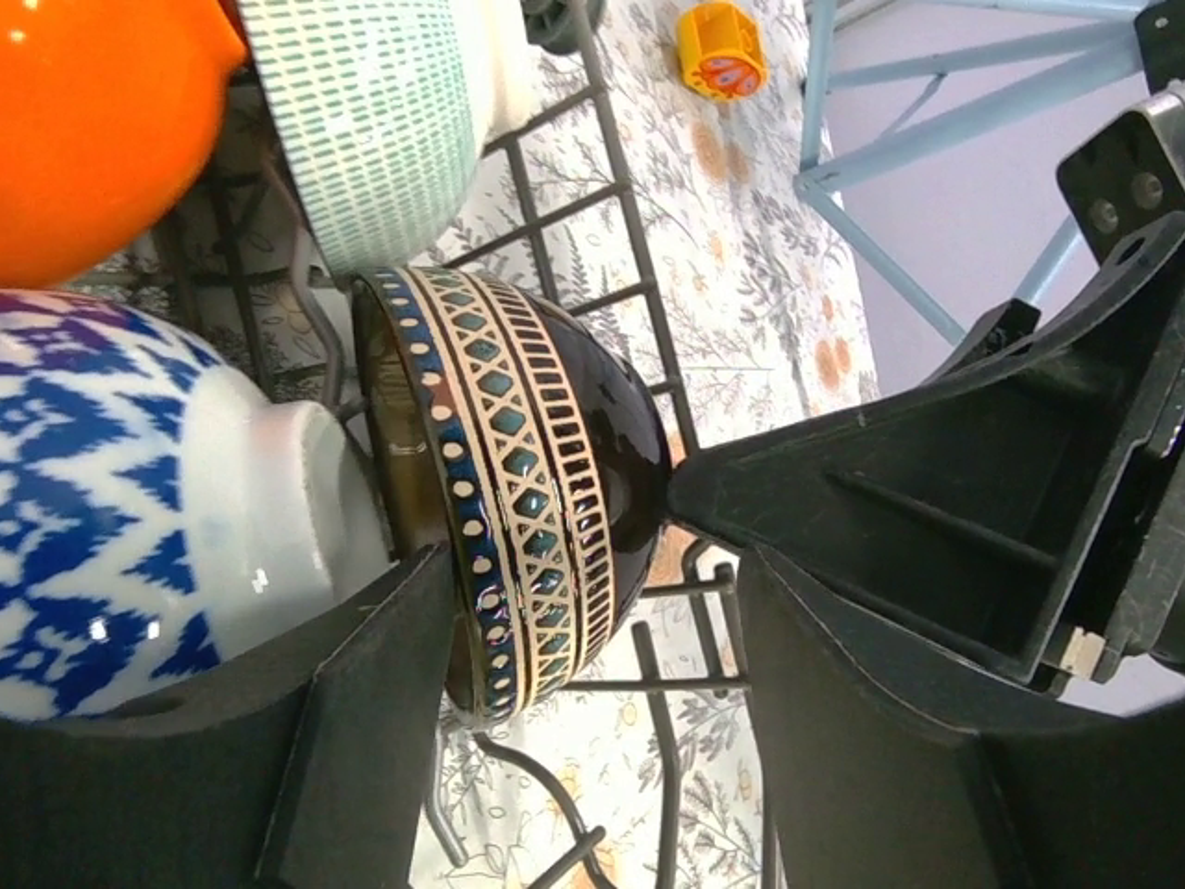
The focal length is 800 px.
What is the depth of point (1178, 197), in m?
0.200
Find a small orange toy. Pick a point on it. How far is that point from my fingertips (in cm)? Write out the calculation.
Where the fingertips would meet: at (599, 554), depth ≈ 14.9 cm
Small orange toy: at (708, 69), depth ≈ 47.6 cm
Ahead = object depth − fingertip depth = 47.6 − 14.9 = 32.7 cm
Right of the fingertips ≈ 6.0 cm
Down from the fingertips ≈ -24.9 cm
Total distance = √(ahead² + right² + down²) = √(32.7² + 6.0² + (-24.9)²) = 41.5 cm
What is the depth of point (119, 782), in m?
0.048
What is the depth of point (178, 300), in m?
0.212
